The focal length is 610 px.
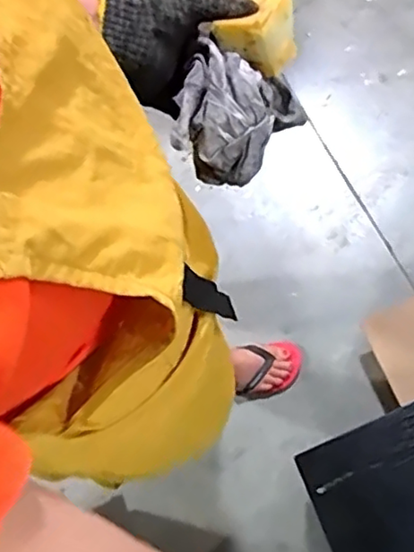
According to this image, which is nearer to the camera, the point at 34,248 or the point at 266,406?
the point at 34,248

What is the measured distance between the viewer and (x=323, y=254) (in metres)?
1.38

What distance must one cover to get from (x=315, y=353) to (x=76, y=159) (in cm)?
109.4

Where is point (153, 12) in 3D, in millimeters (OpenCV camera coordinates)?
(-43, -212, 479)

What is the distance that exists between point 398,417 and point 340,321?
1.619 feet

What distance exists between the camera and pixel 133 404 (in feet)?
1.66

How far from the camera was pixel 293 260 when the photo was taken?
1389mm

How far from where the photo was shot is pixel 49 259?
25.6 cm

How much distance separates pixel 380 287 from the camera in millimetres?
1331

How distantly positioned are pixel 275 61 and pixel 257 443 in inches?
38.29

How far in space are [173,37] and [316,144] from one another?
1002mm

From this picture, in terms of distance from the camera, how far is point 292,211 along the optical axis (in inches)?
55.55

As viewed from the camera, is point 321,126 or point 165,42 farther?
point 321,126

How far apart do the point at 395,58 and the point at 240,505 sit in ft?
3.74

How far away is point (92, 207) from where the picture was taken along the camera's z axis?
29.3 centimetres

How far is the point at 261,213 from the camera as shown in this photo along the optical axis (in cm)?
142.0

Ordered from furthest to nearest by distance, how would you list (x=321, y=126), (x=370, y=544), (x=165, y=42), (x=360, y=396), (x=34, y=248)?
(x=321, y=126) > (x=360, y=396) > (x=370, y=544) > (x=165, y=42) > (x=34, y=248)

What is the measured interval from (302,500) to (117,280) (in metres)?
1.09

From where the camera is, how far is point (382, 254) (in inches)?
53.28

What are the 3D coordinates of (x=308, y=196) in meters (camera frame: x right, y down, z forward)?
(0.240, -0.187, 1.407)

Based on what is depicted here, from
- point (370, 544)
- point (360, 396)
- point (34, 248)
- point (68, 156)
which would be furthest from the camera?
point (360, 396)

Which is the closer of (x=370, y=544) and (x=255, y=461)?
(x=370, y=544)

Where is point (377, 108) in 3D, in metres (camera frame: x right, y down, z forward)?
(0.426, -0.418, 1.455)
